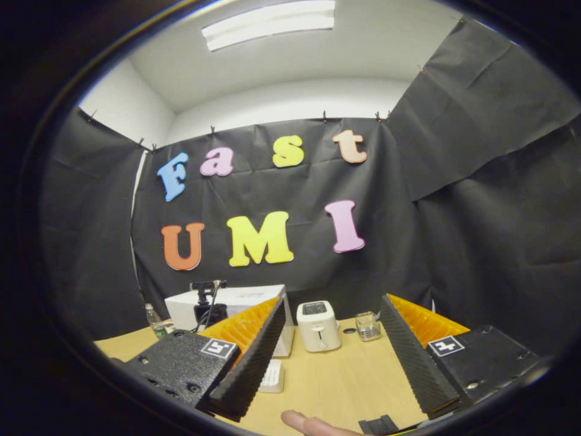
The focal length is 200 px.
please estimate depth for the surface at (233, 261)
40.1 in

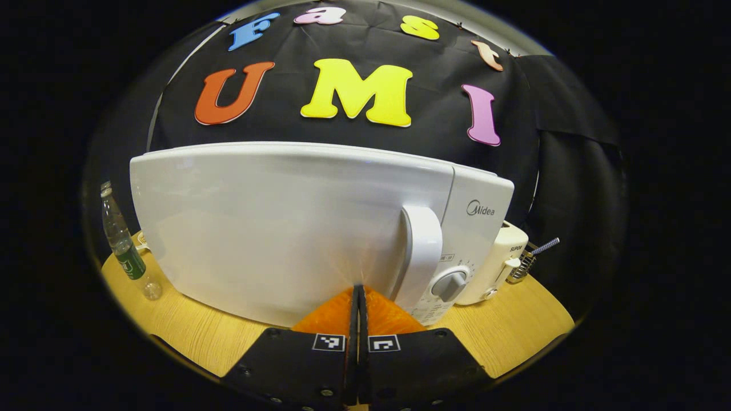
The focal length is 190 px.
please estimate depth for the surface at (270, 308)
5.8 in

